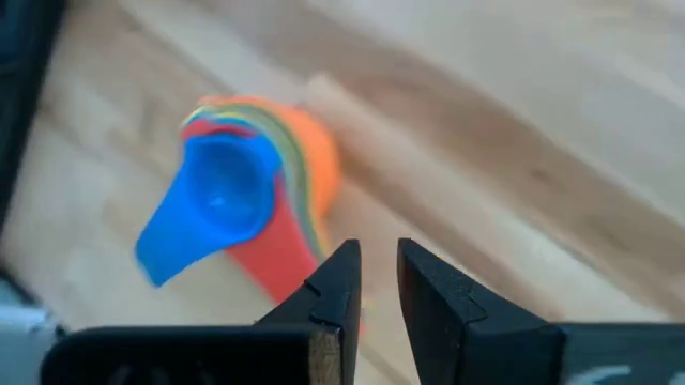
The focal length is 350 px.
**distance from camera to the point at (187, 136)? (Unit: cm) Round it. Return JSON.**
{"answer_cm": 18}

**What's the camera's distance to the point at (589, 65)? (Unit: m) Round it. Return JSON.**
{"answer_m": 0.17}

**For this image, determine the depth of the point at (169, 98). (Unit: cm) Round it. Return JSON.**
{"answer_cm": 26}

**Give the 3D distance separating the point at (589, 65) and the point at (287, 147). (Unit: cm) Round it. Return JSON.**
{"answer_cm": 16}

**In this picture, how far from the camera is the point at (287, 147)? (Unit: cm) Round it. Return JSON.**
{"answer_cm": 17}

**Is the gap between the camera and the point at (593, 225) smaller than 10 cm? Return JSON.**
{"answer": false}

